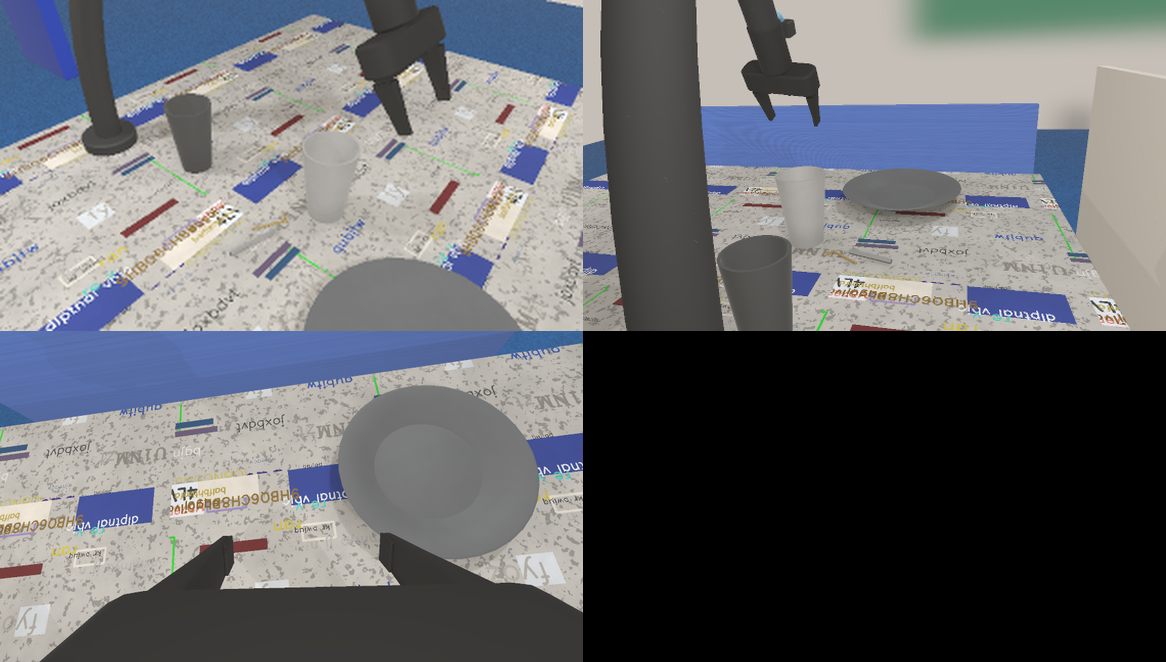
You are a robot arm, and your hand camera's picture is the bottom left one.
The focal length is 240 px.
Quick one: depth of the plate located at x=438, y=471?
Roughly 12.6 in
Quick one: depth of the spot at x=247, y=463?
Roughly 13.8 in
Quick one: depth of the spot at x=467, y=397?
Roughly 12.9 in
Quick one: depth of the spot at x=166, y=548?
Roughly 12.7 in
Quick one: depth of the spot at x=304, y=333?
Roughly 18.0 in
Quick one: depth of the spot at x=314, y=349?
Roughly 19.4 in
